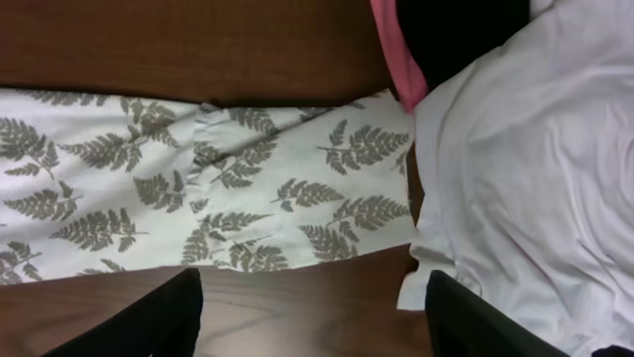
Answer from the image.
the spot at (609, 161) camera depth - 37.7cm
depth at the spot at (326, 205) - 36.7cm
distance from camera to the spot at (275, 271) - 36.5cm
